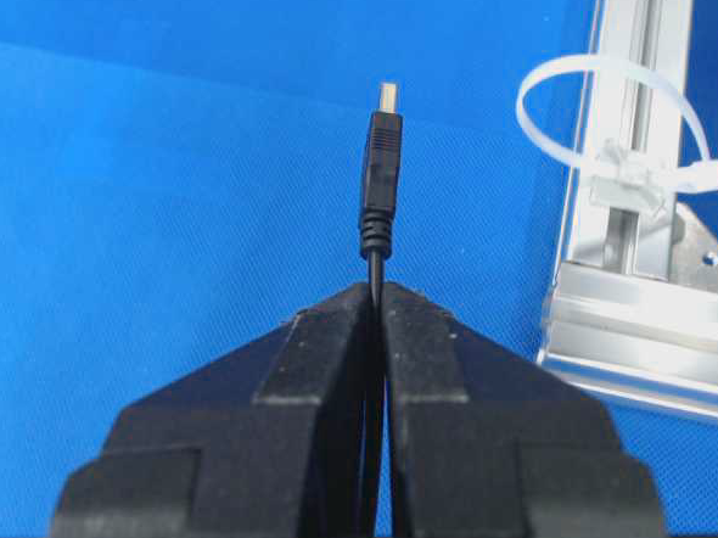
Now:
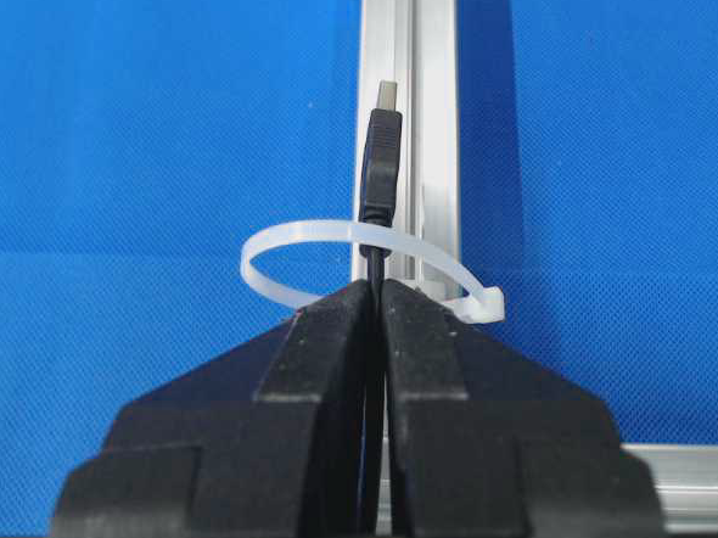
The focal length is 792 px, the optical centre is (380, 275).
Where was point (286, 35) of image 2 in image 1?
out of view
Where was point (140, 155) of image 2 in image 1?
[390, 23]
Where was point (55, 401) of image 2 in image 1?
[301, 205]
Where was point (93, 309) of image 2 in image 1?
[338, 140]
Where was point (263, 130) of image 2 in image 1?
[500, 18]
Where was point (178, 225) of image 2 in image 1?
[417, 84]
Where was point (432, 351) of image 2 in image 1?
on the gripper
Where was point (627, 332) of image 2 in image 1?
out of view
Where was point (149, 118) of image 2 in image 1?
out of view
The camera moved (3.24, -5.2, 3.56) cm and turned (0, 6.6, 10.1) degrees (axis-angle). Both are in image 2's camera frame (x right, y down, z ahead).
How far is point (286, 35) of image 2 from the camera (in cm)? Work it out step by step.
Match in image 1: out of view, so can't triangulate
Estimated depth ≈ 28.4 cm
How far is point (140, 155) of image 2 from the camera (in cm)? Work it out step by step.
Match in image 1: (390, 23)
Lens distortion: small
Without the rotation = (390, 23) rotated by (0, -6.6, -10.1) degrees = (254, 31)
Shift in y = 31 - 155 = -124 px
Pixels from centre = 31 - 275 = -244 px
Depth = (focal length · move down - pixels from centre · move ahead) / shift = (792 · (-5.2) - (-244) · 3.56) / (-124) = (-4118.4 - (-868.64)) / (-124) = -3249.76 / (-124) = 26.2 cm
